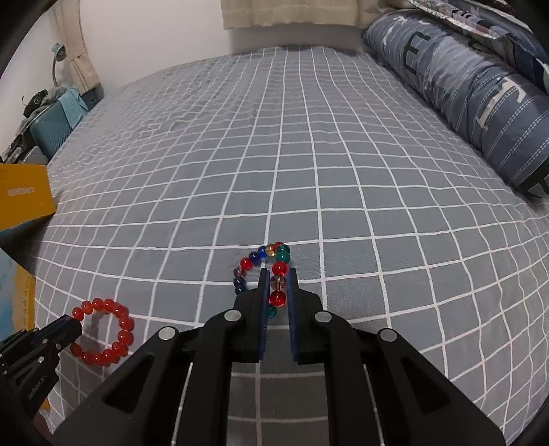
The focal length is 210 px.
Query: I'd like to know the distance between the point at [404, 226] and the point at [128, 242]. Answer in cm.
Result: 30.3
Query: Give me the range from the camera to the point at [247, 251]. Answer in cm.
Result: 18.4
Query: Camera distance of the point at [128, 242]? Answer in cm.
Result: 19.9
